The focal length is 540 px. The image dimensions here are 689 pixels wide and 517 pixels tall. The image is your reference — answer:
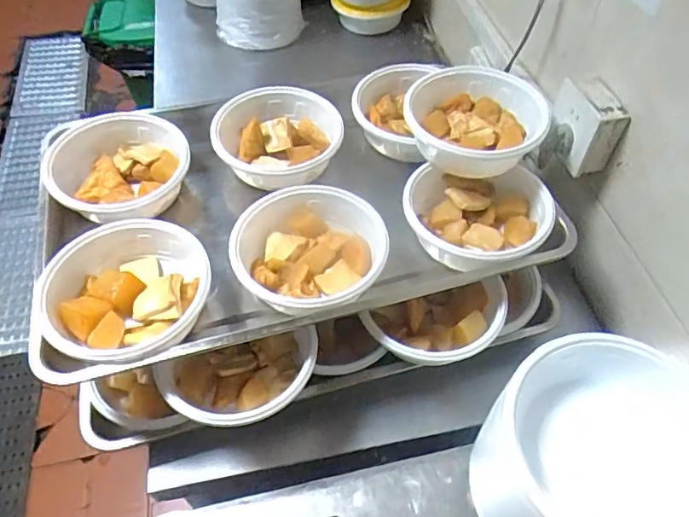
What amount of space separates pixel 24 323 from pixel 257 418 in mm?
1528

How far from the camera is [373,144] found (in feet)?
2.546

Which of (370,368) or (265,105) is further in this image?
(265,105)

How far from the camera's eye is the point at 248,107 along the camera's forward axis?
30.91 inches

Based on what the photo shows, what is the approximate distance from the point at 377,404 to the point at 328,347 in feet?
0.316

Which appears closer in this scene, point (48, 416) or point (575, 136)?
point (575, 136)

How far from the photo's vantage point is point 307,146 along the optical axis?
2.484 feet

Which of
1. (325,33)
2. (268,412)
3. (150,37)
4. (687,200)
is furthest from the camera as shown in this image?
(150,37)

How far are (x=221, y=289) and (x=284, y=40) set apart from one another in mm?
772

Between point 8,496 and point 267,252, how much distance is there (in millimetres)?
1282

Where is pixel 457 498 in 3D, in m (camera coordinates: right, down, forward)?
(0.124, 0.263, 0.590)

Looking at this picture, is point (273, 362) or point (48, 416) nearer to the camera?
point (273, 362)

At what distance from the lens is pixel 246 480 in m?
0.616

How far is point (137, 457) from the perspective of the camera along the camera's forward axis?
1.400 m

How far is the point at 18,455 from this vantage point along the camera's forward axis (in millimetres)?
1496

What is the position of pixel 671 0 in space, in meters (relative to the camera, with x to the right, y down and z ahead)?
(0.310, -0.245, 0.512)

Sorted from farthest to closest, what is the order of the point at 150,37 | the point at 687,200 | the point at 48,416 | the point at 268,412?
the point at 150,37 > the point at 48,416 > the point at 687,200 > the point at 268,412

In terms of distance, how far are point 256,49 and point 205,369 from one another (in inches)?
33.04

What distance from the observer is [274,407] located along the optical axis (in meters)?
0.551

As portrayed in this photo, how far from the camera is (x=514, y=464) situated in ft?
1.485

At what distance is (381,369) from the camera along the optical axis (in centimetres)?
64.0

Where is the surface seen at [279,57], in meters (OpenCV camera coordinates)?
(-0.149, -0.460, 1.237)

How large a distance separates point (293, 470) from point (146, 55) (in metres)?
1.817
